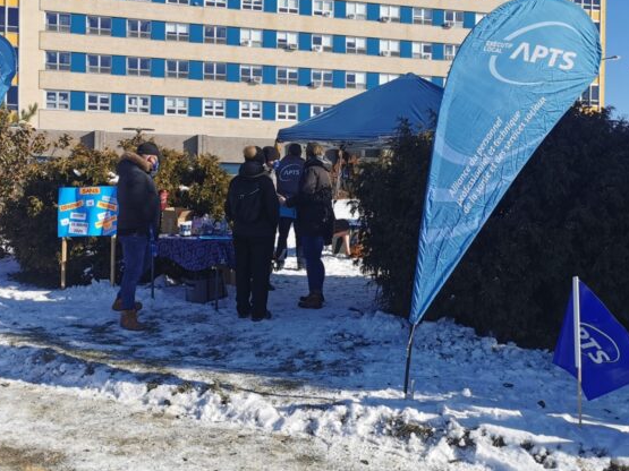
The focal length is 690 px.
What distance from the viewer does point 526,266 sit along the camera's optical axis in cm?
659

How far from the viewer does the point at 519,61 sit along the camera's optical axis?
4.99 m

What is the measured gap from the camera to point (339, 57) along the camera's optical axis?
55.6m

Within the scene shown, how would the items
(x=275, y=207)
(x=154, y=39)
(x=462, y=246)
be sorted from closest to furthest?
(x=462, y=246)
(x=275, y=207)
(x=154, y=39)

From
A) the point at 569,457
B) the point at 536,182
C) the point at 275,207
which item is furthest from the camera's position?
the point at 275,207

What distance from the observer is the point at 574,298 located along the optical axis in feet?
15.9

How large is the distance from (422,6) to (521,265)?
54607 mm

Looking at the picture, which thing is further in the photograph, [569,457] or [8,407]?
[8,407]

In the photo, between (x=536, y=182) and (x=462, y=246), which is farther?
(x=536, y=182)

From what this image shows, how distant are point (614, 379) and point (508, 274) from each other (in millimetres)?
1978

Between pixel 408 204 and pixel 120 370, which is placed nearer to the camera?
pixel 120 370

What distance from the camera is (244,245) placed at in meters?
8.03

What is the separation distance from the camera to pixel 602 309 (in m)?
4.77

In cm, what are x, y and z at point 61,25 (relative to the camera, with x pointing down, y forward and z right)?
(-1536, 5000, -1846)

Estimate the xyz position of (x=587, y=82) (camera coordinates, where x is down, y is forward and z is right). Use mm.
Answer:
(-1125, 5053, 1999)

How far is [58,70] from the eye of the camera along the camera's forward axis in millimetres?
50197

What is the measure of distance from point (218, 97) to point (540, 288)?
48917 millimetres

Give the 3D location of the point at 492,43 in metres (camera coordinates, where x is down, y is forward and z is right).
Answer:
(-1.39, 4.97, 1.29)

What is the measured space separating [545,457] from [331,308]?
188 inches

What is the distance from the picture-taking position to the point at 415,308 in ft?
17.1

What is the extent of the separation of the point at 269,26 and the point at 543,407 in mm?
52159

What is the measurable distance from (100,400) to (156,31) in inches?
1988

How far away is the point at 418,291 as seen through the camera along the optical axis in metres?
5.18
